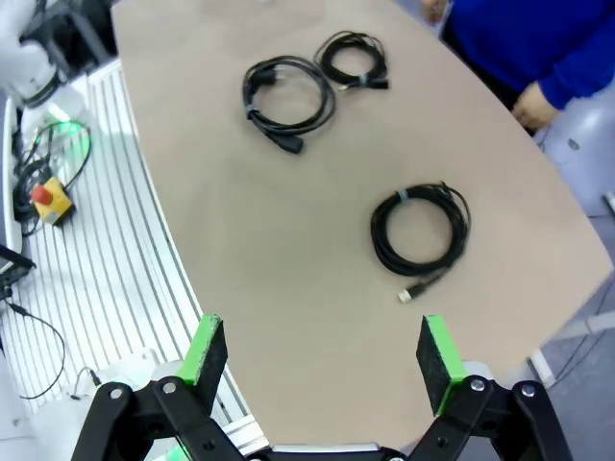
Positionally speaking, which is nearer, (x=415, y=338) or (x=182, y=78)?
(x=415, y=338)

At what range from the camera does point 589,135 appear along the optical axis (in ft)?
5.10

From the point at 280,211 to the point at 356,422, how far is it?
295 millimetres

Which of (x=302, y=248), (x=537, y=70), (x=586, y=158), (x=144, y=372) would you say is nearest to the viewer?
(x=302, y=248)

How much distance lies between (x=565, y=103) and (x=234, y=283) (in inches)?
28.43

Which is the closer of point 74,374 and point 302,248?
point 302,248

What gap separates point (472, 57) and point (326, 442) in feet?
2.77

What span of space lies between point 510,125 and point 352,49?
1.054 ft

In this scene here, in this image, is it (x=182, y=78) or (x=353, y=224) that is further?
(x=182, y=78)

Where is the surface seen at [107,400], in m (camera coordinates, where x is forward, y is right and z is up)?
(0.080, -0.059, -0.048)

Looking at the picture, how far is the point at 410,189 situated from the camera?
45.8 cm

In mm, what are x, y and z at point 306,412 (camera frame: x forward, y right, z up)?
(385, -6, -216)

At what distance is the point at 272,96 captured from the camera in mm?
547

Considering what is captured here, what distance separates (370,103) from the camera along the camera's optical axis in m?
0.54

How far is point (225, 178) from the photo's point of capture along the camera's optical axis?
49.7 centimetres

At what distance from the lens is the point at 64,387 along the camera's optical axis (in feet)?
1.71

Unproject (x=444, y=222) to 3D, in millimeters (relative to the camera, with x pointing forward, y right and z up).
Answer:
(462, 188, 18)

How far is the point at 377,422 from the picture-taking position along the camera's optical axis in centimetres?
37.7

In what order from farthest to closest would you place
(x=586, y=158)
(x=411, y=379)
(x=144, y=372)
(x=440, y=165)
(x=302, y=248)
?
1. (x=586, y=158)
2. (x=144, y=372)
3. (x=440, y=165)
4. (x=302, y=248)
5. (x=411, y=379)

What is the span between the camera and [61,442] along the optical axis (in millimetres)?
279

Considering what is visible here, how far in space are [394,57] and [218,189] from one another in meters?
0.40

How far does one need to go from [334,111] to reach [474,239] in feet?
0.96

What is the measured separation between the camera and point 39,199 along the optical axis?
1.876 feet
